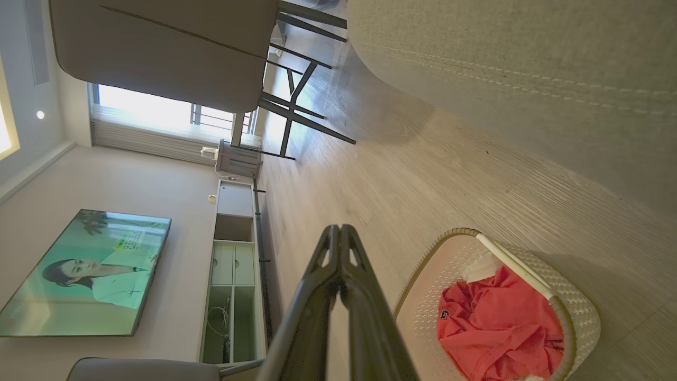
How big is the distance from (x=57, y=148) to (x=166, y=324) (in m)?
2.668

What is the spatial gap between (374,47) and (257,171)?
3.453 m

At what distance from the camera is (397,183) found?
79.9cm

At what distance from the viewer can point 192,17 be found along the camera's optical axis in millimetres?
720

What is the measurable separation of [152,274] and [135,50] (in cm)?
183.8

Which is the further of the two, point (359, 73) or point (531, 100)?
point (359, 73)

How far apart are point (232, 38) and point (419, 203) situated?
2.428ft

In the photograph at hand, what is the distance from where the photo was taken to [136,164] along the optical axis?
316.0 cm

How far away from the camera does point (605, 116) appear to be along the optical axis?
14.3 centimetres

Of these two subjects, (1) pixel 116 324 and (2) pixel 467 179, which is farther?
(1) pixel 116 324

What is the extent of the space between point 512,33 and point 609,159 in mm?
102

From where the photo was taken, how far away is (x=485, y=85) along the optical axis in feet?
0.677

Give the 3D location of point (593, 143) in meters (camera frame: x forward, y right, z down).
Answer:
(0.162, 0.162, -0.029)

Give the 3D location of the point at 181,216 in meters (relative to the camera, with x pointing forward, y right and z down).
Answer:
(2.656, -1.598, 0.281)

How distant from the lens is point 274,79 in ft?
10.481

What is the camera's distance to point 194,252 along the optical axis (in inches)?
91.45

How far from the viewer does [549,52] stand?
0.496 feet

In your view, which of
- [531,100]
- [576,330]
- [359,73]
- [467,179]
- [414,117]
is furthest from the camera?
[359,73]

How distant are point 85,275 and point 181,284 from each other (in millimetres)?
620

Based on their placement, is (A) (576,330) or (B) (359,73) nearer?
(A) (576,330)

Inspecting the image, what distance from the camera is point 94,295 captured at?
1691mm

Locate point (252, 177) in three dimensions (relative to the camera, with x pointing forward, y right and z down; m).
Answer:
(3.606, -1.182, -0.159)

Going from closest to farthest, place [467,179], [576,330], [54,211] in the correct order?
[576,330]
[467,179]
[54,211]
